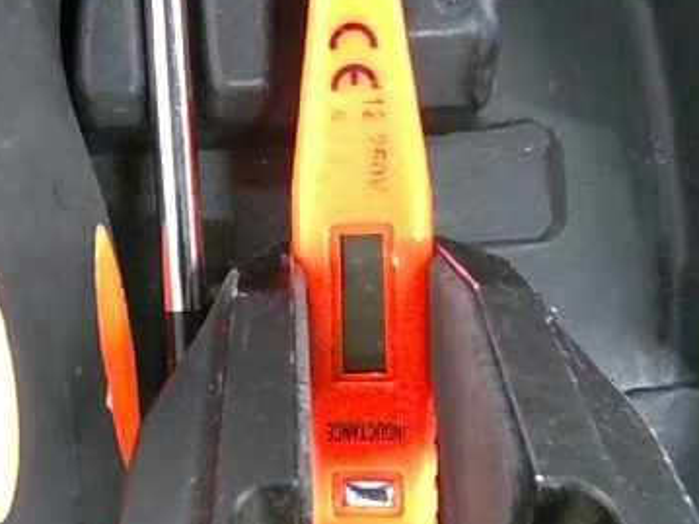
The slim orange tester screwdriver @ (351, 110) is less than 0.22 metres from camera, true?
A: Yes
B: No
A
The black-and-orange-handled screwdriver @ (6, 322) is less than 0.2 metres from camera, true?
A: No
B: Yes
B
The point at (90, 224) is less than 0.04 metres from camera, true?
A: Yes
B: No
B
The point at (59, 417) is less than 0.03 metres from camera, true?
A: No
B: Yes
A
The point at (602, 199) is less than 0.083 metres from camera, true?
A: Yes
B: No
B
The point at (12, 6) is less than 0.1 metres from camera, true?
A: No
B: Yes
B
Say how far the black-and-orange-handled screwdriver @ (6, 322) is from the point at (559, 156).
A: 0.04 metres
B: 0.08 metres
B
